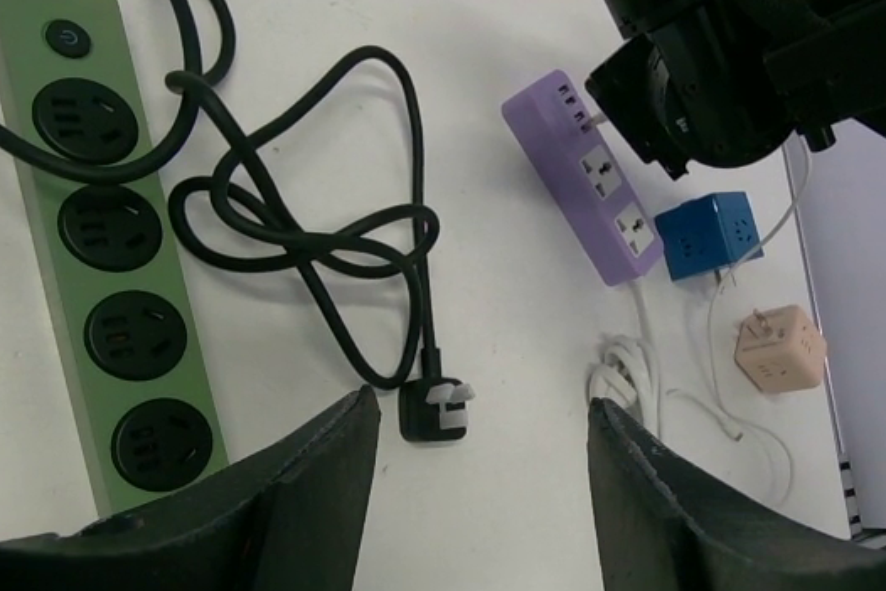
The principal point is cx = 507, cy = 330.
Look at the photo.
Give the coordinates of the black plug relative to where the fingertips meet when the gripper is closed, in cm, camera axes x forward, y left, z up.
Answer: (21.1, 3.5, -2.8)
